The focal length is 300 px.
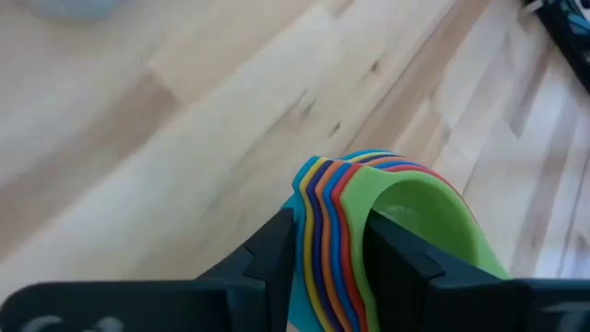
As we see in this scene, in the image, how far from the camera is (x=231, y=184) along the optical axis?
18.7 cm

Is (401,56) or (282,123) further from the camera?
(401,56)

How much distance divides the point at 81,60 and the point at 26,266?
10.7 cm

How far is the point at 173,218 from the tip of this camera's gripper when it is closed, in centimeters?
10.0

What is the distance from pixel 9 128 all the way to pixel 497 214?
39.0cm

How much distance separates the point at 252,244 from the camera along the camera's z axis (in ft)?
0.25

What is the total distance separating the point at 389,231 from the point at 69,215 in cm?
15.3

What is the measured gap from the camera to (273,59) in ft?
0.71

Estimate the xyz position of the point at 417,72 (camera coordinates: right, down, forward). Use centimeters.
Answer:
(11.6, -9.3, 28.8)

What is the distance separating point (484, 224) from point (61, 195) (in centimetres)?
34.0

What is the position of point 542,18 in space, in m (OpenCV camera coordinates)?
(0.361, -0.221, 0.435)

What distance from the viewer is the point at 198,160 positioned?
0.18 m

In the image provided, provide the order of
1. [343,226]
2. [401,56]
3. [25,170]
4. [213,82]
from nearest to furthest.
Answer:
1. [343,226]
2. [25,170]
3. [213,82]
4. [401,56]

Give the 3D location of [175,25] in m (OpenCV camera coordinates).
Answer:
(-0.077, -0.091, 0.188)

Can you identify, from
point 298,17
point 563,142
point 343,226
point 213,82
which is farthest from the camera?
point 563,142

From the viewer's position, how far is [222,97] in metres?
0.19

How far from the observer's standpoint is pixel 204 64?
0.19 m

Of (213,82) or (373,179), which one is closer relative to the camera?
(373,179)

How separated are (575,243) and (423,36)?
327 millimetres

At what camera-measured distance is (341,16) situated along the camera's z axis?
25.5 centimetres

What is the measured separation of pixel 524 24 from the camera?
409mm

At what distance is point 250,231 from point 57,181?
0.10 meters

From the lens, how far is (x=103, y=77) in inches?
6.47

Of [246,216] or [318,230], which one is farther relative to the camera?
[246,216]

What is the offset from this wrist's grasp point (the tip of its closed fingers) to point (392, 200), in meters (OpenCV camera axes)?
(0.026, -0.007, 0.005)

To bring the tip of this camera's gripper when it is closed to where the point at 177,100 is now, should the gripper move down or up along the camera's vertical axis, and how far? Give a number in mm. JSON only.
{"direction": "up", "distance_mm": 61}

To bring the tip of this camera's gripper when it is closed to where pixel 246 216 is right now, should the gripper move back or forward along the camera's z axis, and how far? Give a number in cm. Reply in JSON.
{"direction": "forward", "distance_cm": 7.8}
